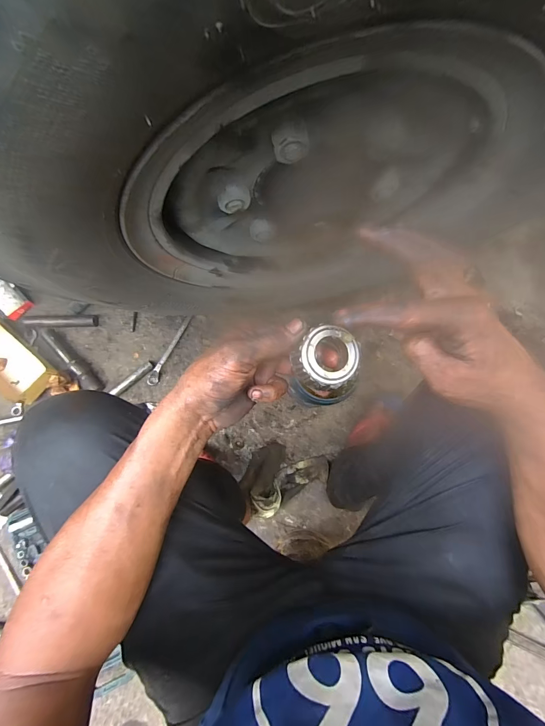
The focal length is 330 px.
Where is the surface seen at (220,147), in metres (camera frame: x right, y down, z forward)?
(-0.043, -0.180, 0.271)

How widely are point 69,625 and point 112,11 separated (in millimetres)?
348

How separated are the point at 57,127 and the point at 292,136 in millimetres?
187

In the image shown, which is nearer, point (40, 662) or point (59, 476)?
point (40, 662)

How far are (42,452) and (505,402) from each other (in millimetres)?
375

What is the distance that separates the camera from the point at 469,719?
20.9 cm

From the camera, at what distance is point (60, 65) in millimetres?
137

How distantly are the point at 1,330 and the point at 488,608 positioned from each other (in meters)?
0.948

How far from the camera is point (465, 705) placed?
0.721 feet

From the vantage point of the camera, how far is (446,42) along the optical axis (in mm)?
191

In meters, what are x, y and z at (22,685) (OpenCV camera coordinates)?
(-0.169, 0.218, 0.221)

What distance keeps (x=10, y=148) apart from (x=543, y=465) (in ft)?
1.317

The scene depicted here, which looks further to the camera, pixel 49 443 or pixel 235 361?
pixel 49 443

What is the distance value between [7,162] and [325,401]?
0.505m

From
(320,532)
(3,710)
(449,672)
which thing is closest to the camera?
(3,710)

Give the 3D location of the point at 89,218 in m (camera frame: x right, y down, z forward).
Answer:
(-0.147, -0.117, 0.263)

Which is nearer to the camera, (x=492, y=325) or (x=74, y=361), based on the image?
(x=492, y=325)

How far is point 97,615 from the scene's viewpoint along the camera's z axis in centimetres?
24.4

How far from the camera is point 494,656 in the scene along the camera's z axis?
36.6cm

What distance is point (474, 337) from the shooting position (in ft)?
0.734

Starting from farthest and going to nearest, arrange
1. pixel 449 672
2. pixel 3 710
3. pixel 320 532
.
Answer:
pixel 320 532 → pixel 449 672 → pixel 3 710

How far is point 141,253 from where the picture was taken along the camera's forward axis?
0.368m

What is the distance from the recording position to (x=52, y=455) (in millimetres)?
282
